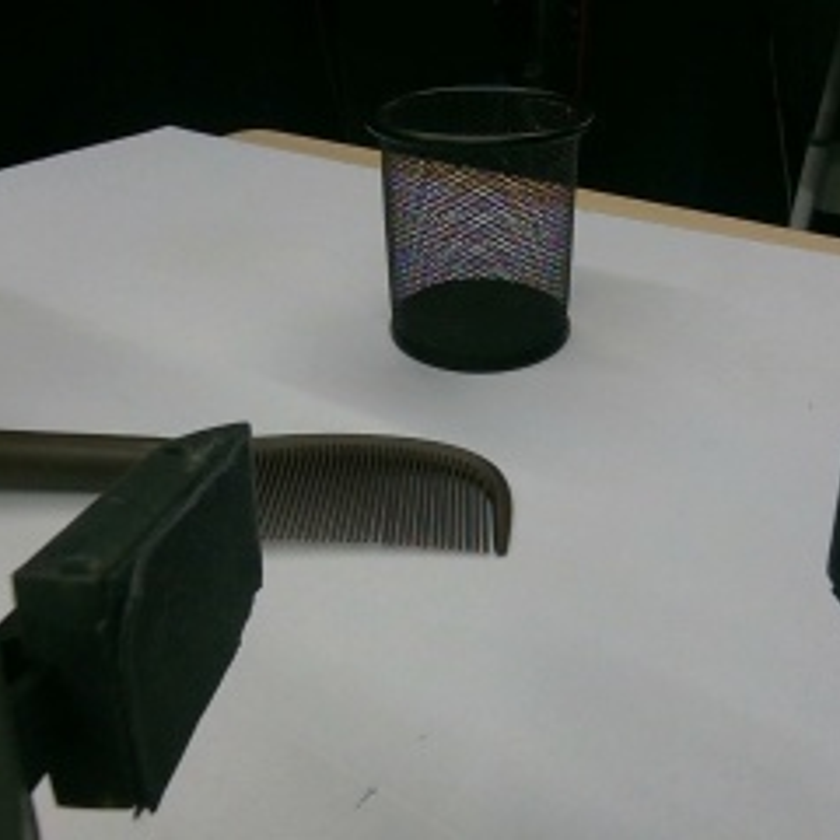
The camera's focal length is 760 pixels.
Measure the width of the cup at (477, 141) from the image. 7.5 cm
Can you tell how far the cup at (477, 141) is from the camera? 26.5 cm
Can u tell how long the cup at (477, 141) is 12.5 cm
